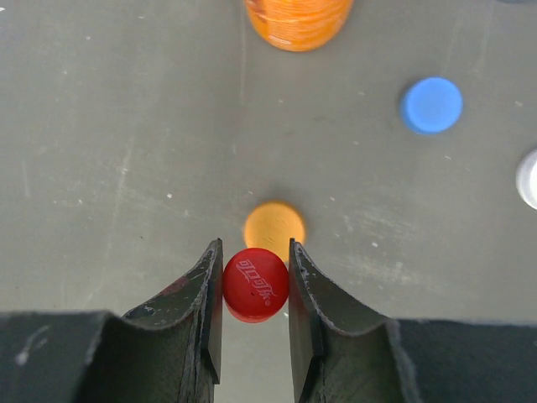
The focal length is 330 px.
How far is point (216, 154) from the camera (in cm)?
21.5
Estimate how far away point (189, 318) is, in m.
0.069
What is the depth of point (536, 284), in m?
0.206
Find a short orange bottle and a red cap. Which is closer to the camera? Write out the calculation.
Short orange bottle: at (295, 25), depth ≈ 17.0 cm
Red cap: at (256, 277), depth ≈ 13.0 cm
Comparison: 13.0 < 17.0
Closer: red cap
